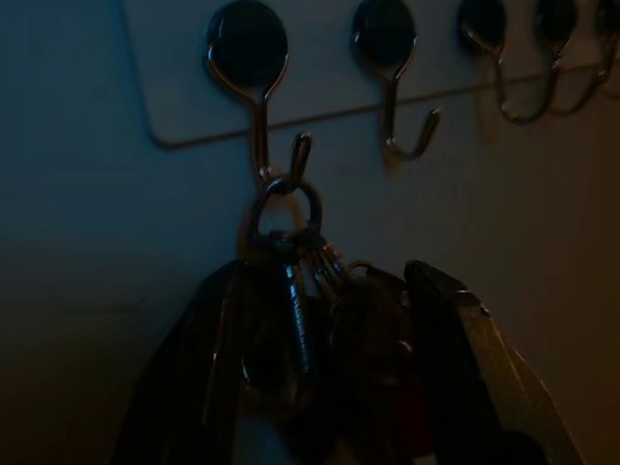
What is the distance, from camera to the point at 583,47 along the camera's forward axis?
186 millimetres

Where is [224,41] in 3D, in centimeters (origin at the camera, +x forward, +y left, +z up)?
(10.2, 1.9, 4.2)

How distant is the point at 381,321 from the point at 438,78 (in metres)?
0.08

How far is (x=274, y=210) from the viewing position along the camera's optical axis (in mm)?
118

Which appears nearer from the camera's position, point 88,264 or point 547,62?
point 88,264

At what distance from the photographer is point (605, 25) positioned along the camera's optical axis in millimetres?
189

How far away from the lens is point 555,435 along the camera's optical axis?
0.07m

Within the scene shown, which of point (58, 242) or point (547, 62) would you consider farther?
point (547, 62)

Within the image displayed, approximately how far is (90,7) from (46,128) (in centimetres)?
2.5

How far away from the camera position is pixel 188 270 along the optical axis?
0.357 ft

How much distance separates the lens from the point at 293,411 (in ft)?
0.35

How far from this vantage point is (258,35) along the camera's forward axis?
4.16 inches

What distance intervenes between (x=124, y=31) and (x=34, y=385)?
7.3 cm

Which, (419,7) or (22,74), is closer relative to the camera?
(22,74)

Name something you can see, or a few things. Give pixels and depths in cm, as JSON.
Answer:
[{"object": "keys", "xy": [315, 351], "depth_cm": 10.6}]

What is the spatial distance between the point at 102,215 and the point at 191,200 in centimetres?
1.9

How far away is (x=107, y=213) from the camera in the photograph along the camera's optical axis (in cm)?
9.7

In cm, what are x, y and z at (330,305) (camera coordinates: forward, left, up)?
(11.0, -0.5, -1.7)
